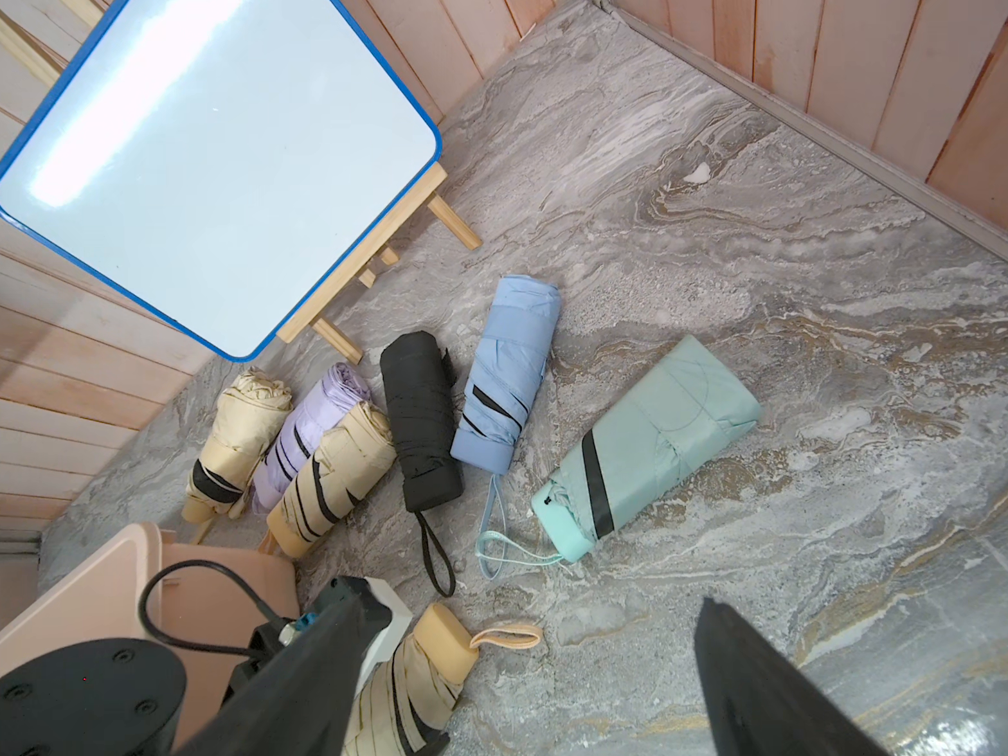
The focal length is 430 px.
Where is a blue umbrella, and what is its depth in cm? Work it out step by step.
Pixel: (512, 355)
Edges: (465, 391), (529, 413)
Size in pixels = √((529 − 465)² + (413 − 391)²) = 68 px
Actual size ≈ 5.7 cm
Depth = focal length × actual size / size in pixels = 430 × 5.7 / 68 = 36.0 cm
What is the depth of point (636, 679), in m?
0.28
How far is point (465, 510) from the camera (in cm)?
37.6
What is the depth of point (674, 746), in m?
0.26
